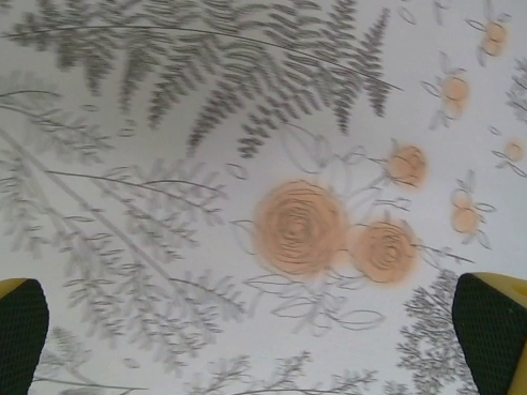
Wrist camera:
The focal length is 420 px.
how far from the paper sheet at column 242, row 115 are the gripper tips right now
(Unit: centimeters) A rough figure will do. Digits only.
9
